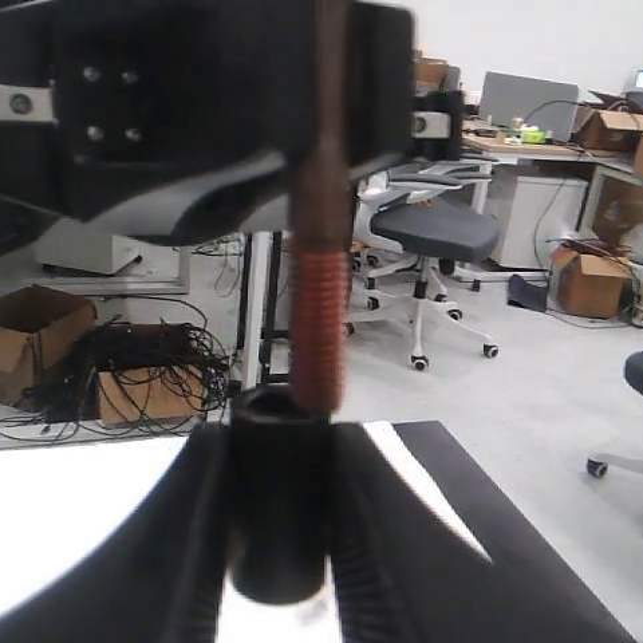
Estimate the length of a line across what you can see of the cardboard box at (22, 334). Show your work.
True size: about 43.6 cm
Edges: (4, 404), (36, 285)
Size in the image = sqrt((36 - 4)^2 + (404 - 285)^2) = 123 px
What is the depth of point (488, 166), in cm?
306.1
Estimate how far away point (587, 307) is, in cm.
323.4
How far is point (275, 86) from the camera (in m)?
0.094
